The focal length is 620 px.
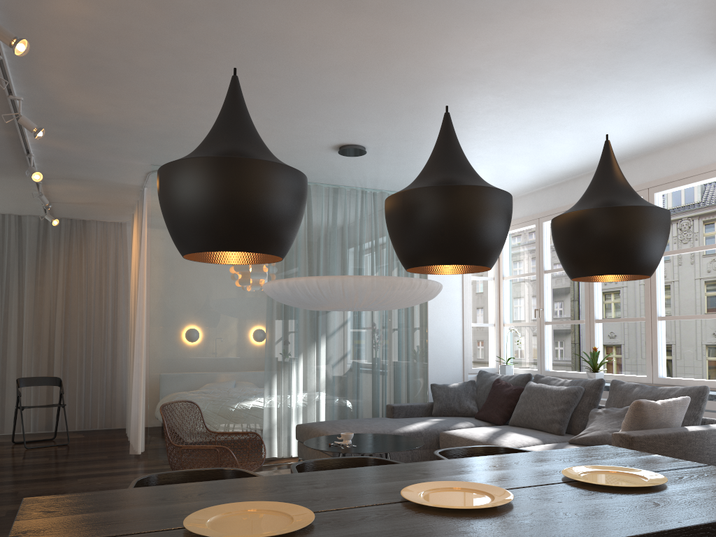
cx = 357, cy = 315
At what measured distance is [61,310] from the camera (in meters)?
7.90

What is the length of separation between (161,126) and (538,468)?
3.68m

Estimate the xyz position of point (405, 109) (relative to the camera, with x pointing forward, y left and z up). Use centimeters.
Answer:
(428, -33, 142)

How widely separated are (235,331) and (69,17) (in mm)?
3234

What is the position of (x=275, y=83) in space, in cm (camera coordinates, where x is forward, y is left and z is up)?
(385, 52, 144)

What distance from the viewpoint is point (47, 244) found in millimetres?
7899

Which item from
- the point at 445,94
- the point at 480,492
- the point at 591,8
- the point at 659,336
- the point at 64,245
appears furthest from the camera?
the point at 659,336

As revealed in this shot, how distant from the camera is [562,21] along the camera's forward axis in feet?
10.2

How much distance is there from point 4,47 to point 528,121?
3.38 m

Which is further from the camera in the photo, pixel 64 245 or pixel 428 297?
pixel 64 245

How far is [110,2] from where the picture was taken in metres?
2.93

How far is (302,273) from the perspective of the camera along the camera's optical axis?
6141 millimetres

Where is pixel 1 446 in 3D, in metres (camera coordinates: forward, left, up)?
(7.02, 4.05, -1.49)

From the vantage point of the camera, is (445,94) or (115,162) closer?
(445,94)

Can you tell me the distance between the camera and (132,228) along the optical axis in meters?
7.67

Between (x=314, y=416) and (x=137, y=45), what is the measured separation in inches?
150

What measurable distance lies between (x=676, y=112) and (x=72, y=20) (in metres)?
3.87

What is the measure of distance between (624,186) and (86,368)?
747cm

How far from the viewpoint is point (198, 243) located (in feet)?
5.20

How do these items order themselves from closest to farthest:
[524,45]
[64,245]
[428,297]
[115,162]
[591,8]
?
[591,8]
[524,45]
[428,297]
[115,162]
[64,245]

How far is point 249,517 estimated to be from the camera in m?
1.76

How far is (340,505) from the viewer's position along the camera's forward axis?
190cm
